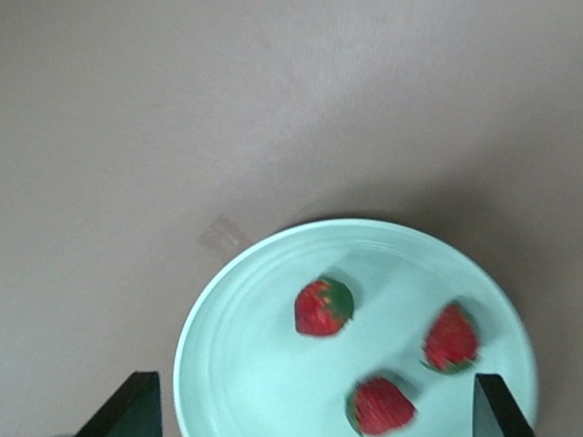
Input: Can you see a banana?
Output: no
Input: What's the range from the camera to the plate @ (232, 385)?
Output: 321 millimeters
